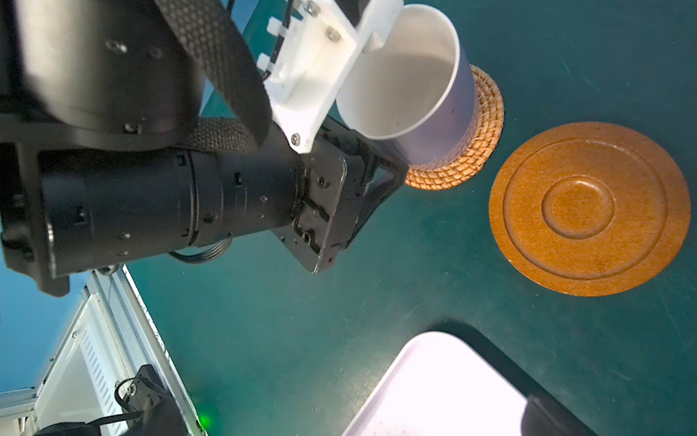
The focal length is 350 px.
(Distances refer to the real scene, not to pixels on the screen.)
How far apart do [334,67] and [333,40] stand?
0.037 feet

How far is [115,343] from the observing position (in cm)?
49.5

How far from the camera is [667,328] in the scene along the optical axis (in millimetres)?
210

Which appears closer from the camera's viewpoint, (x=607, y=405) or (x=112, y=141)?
(x=112, y=141)

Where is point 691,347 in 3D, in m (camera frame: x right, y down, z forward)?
(0.196, 0.070, 0.204)

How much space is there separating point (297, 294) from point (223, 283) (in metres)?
0.112

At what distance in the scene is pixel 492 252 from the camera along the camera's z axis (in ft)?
0.873

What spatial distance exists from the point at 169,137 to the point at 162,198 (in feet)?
0.079

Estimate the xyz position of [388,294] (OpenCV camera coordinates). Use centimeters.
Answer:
(3.4, 6.1, 30.3)

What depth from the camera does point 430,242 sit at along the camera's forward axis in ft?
0.958

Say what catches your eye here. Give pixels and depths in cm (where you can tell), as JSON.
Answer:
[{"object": "brown wooden coaster", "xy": [589, 208], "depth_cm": 23.6}, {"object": "lavender mug", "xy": [414, 91]}, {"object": "rattan coaster", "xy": [484, 128], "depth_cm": 28.1}]

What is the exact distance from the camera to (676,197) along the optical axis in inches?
8.33

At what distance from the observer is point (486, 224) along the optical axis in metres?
0.272

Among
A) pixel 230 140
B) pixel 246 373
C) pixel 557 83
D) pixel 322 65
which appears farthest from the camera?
pixel 246 373

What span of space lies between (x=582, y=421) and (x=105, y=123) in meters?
0.289

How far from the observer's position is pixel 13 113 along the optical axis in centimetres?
8.9

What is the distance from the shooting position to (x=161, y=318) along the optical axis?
1.504ft

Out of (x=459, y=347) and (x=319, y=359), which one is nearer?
(x=459, y=347)
